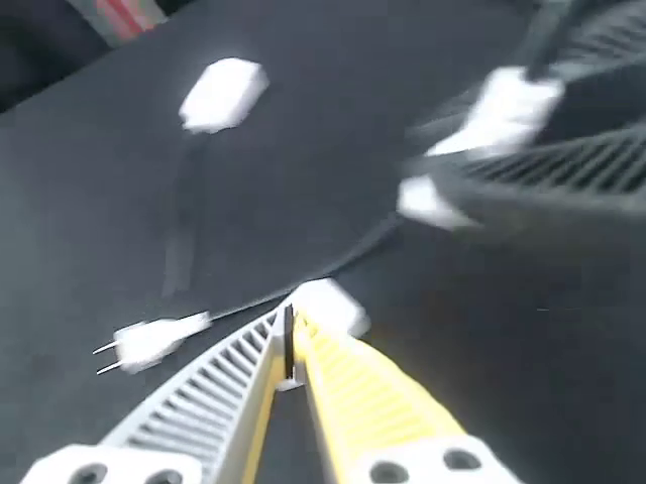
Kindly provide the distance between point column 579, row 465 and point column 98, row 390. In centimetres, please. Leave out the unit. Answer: 23.8
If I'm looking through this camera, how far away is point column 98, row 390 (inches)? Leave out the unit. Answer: 10.1
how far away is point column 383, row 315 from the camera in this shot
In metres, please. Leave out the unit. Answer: 0.237
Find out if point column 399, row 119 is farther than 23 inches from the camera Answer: no
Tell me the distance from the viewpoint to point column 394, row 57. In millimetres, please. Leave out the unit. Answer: 325
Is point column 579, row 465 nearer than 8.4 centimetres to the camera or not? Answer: no
